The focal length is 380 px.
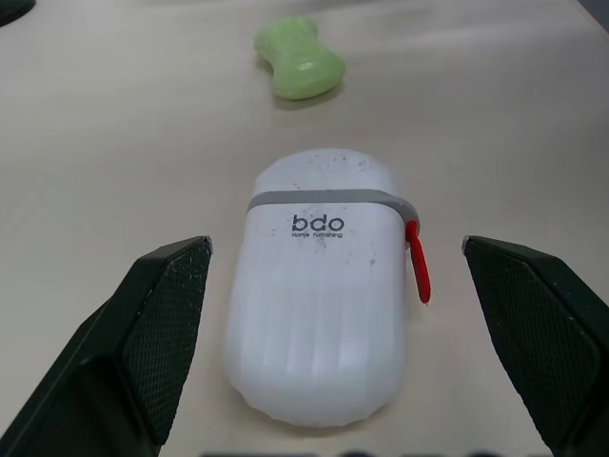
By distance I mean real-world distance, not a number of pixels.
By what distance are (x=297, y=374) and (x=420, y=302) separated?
6.6 centimetres

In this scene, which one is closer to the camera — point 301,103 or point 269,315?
point 269,315

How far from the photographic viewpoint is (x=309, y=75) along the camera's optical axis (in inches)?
9.37

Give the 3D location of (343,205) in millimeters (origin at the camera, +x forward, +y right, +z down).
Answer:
(141, 14, -9)

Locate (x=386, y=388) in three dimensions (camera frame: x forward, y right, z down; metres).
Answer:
(0.109, 0.024, 0.047)

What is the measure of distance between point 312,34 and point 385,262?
0.649 ft

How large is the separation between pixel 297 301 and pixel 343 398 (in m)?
0.032

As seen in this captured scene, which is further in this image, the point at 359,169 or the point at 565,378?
the point at 359,169

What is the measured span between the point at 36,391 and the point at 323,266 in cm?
8.8

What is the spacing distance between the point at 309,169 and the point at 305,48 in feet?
0.434

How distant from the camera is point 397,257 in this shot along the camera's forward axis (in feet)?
0.434

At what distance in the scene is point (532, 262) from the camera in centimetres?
7.5

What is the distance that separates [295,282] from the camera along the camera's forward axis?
12.6 centimetres

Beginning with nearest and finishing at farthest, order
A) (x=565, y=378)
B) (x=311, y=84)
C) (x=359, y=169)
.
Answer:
(x=565, y=378)
(x=359, y=169)
(x=311, y=84)

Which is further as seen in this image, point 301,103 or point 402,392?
point 301,103

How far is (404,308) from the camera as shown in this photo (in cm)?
12.4

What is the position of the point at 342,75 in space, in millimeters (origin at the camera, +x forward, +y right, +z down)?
(246, 24, -101)

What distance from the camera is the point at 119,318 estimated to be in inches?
2.43

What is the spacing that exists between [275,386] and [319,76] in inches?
7.61

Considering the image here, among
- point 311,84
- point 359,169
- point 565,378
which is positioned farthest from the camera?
point 311,84

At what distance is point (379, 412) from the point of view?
0.128m

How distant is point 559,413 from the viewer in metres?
0.066

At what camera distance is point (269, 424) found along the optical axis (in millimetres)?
136
